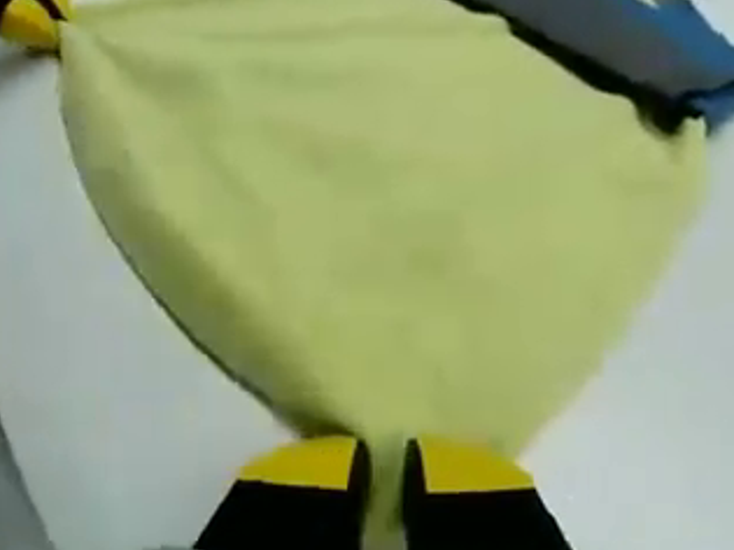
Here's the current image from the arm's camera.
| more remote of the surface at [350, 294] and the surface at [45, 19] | The surface at [45, 19] |
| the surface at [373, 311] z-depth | 6 in |
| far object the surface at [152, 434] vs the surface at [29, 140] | The surface at [29, 140] |
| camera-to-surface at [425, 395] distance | 5 in |
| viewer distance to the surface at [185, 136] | 7 in |
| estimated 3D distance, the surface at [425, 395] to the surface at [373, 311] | 1 in |
